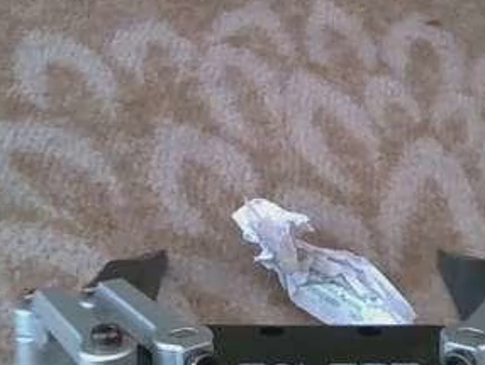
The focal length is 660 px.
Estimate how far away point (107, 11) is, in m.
0.298
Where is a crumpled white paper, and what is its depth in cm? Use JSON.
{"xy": [319, 272], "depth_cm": 21.7}
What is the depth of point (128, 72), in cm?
27.5
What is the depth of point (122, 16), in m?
0.297
